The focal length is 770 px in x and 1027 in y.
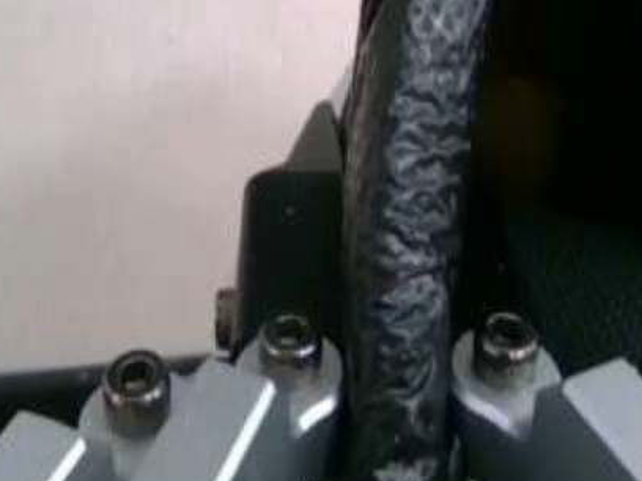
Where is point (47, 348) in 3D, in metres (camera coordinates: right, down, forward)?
(-0.162, 0.048, 0.452)

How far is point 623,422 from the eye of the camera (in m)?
0.086

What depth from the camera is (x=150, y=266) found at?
447 millimetres

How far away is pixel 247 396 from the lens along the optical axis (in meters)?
0.091

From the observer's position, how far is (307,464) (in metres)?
0.101

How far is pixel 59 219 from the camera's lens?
41.4cm

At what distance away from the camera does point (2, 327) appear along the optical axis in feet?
1.430

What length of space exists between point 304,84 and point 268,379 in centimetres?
32.8

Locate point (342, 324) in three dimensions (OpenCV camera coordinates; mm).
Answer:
(3, 9, 110)

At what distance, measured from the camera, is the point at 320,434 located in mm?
100

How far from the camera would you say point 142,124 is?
1.324 feet

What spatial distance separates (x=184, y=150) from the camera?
1.373 ft

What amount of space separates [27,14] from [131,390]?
302 millimetres

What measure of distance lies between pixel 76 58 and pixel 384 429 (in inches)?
12.51

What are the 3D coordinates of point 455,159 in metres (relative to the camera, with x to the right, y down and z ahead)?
(0.018, -0.008, 0.105)
